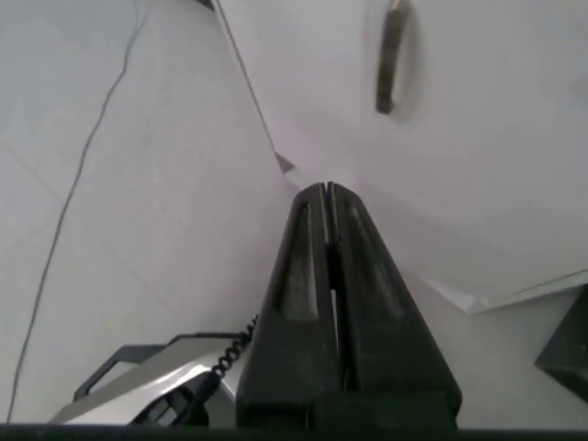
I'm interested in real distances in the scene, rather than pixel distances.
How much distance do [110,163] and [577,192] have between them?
1198 millimetres

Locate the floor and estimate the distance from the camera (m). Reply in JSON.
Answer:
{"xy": [18, 245], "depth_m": 1.178}

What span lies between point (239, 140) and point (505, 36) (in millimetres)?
961

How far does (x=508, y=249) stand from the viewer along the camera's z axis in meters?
0.50

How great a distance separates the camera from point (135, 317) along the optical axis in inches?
42.05

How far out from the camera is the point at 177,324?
1.05 m

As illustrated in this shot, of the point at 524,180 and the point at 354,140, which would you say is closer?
the point at 524,180

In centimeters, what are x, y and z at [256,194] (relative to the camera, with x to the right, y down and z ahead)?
(-10.4, -7.3, 111.0)

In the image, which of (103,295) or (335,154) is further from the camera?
(103,295)

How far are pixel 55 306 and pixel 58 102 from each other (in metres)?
0.67

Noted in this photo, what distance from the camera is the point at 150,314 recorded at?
41.99 inches

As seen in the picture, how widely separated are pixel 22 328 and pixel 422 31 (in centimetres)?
124.7

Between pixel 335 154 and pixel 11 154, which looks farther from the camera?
pixel 11 154

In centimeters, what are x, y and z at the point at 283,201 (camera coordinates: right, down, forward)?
(-2.9, -5.2, 108.3)

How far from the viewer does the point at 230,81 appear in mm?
1228

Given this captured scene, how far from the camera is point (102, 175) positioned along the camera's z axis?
1.21m

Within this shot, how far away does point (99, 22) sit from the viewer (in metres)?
1.38

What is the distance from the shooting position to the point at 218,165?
3.796 ft
